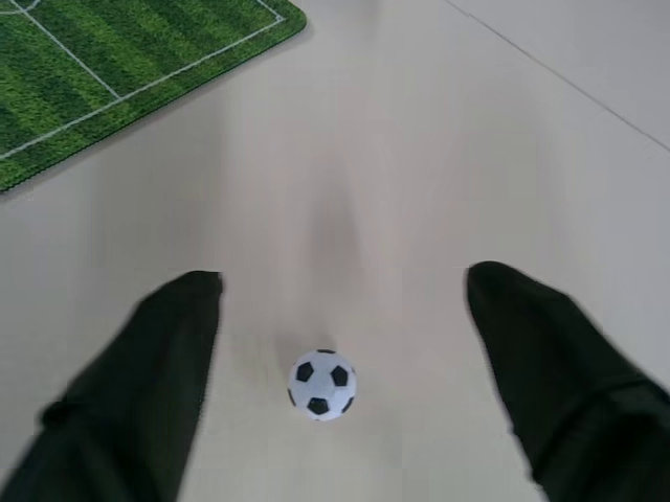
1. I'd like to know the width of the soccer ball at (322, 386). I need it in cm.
Looks like 2 centimetres.
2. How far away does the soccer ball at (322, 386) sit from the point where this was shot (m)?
It's about 0.14 metres away.
